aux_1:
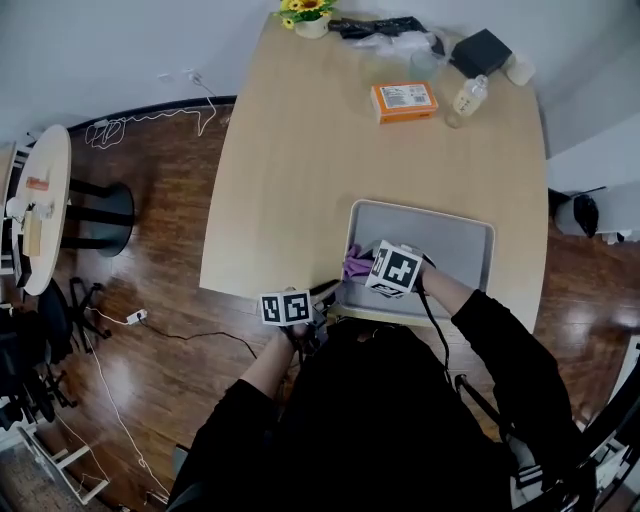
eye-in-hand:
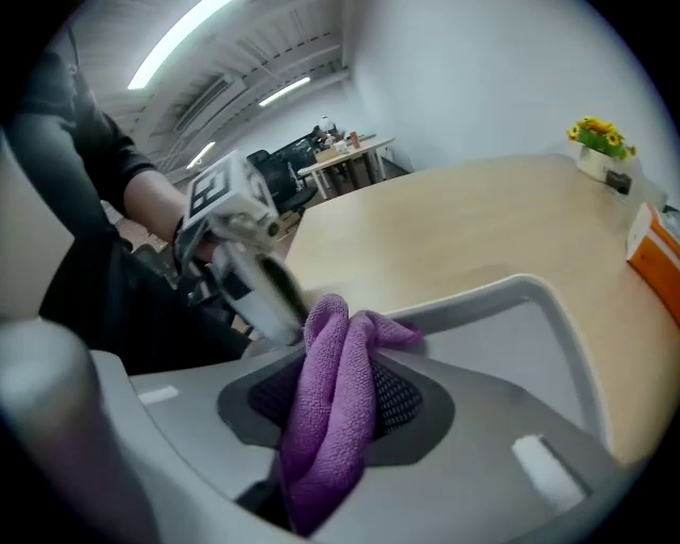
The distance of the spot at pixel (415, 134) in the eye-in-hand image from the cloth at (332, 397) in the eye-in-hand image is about 228 centimeters.
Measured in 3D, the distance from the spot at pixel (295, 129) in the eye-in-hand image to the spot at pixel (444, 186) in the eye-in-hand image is 463 centimeters.
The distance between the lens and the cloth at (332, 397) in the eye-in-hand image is 7 centimeters.
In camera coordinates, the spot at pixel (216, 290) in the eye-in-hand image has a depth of 14 centimeters.
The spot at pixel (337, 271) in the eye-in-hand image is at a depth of 21 centimeters.
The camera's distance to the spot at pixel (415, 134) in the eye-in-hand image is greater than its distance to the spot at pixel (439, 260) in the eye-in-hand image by 124 centimeters.
